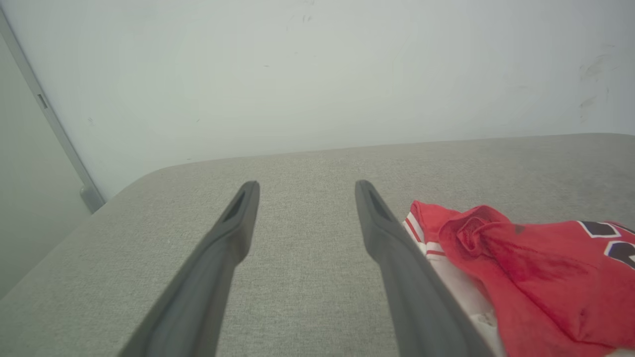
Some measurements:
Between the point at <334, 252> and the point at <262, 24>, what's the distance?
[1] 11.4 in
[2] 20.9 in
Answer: [2] 20.9 in
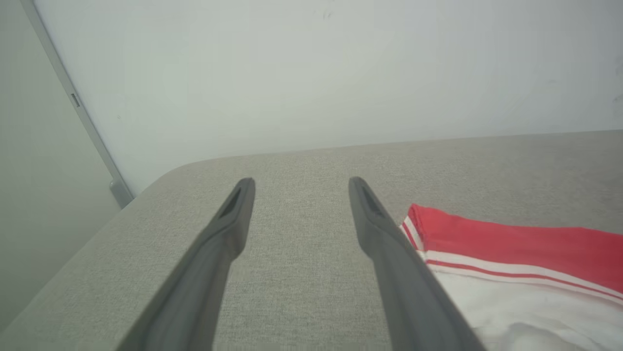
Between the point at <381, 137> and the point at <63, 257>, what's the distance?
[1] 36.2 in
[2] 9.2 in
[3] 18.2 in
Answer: [1] 36.2 in
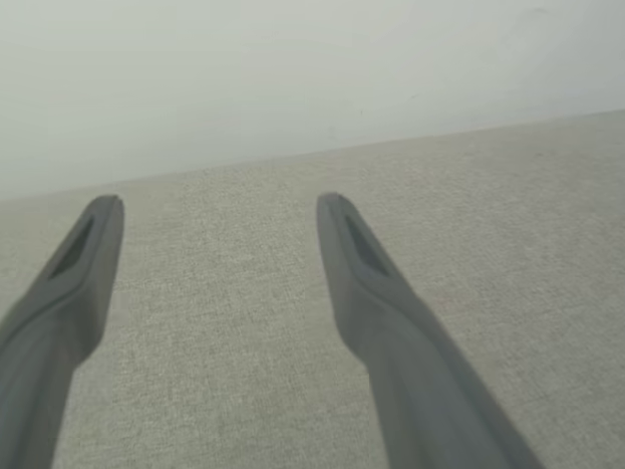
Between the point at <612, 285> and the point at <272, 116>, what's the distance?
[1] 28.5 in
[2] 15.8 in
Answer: [2] 15.8 in
